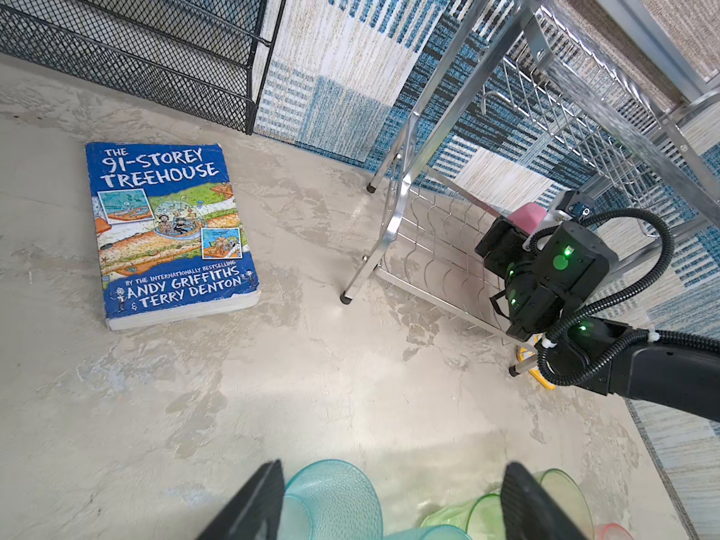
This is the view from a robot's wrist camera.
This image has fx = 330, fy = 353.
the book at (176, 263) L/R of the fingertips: Left.
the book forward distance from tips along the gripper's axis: 9.9 inches.
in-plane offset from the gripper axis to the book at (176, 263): 8.3 inches left / 1.6 inches down.
